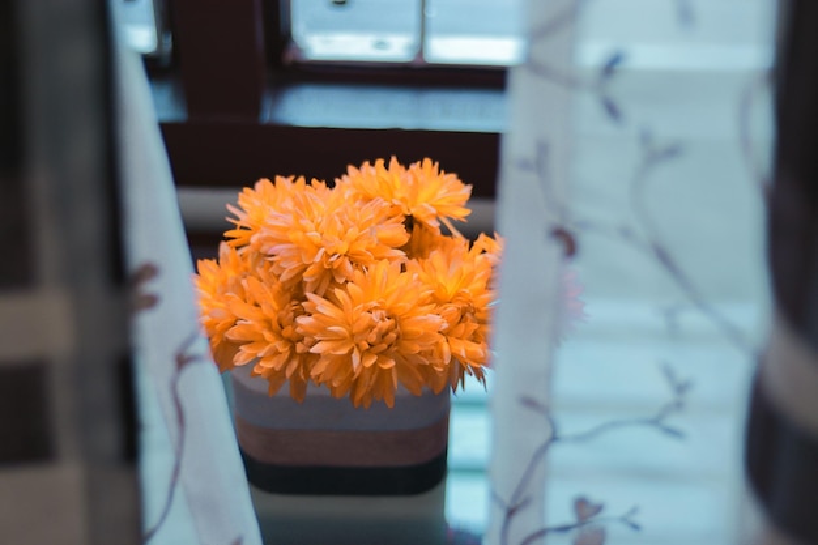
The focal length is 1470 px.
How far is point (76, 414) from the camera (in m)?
0.66
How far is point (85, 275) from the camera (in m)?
0.65
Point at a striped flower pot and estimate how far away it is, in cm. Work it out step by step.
Position in the image: (339, 442)
Edge pixels: (237, 431), (446, 452)
Size in the image = sqrt((446 - 237)^2 + (452 - 431)^2) = 210 px
Physical size ≈ 12.4 cm
Distance = focal length * physical size / size in the image = 1470 * 12.4 / 210 = 86.8 cm
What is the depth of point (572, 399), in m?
0.71
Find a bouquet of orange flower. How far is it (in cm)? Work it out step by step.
Position in the image: (352, 284)
Edge pixels: (197, 289), (493, 279)
Size in the image = sqrt((493 - 197)^2 + (289 - 279)^2) = 296 px
Physical size ≈ 16.4 cm
Distance = focal length * physical size / size in the image = 1470 * 16.4 / 296 = 81.4 cm
